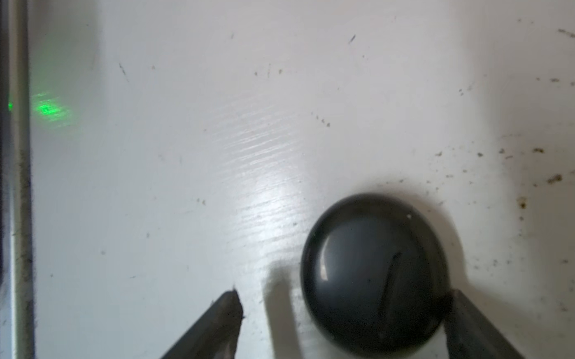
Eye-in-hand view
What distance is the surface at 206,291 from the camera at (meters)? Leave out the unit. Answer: 0.125
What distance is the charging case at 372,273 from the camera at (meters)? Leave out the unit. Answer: 0.087
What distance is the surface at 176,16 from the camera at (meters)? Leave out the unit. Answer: 0.140
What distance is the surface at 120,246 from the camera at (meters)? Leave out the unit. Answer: 0.142
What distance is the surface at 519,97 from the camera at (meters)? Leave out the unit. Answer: 0.084
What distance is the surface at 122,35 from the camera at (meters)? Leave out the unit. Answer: 0.151
